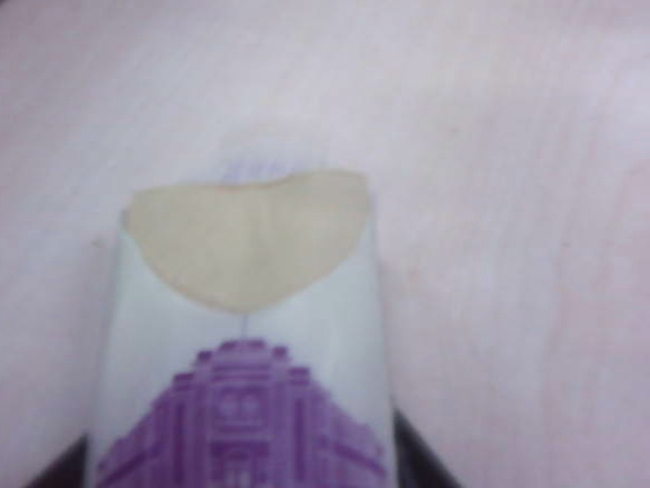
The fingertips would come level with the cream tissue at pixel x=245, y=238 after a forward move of 17 mm.
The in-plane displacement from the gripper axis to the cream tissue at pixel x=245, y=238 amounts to 2 mm left and 31 mm up.
